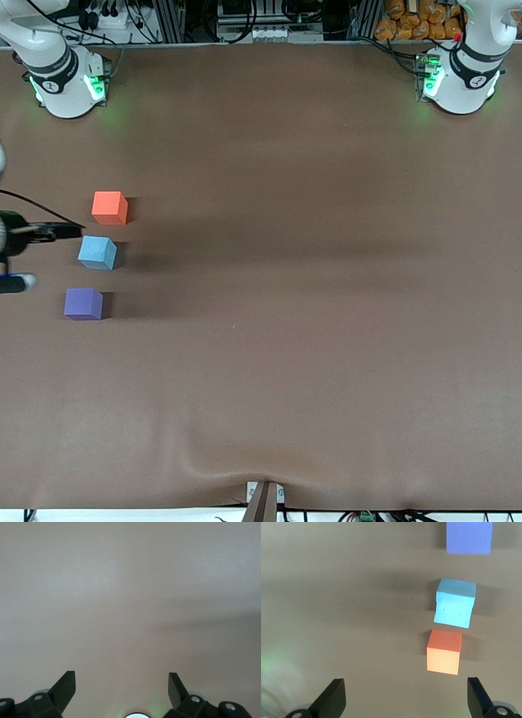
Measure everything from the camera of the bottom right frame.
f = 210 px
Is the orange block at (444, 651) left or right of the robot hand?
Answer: right
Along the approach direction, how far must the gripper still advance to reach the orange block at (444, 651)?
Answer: 0.221 metres
